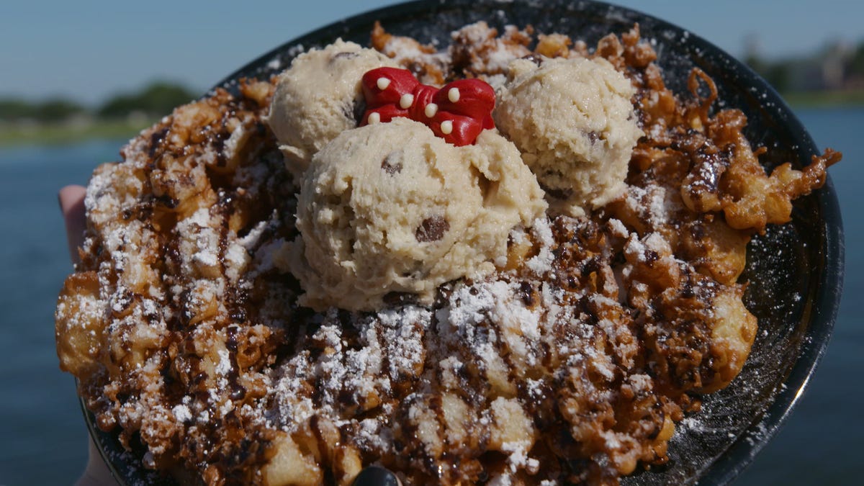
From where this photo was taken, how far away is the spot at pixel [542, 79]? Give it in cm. Looks like 20.5 cm.
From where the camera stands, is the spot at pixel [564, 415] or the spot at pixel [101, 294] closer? Closer: the spot at pixel [564, 415]
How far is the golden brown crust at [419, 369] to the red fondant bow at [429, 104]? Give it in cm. The distance is about 7.0 cm.
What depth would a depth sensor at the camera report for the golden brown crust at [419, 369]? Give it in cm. I'd say 19.4 cm.
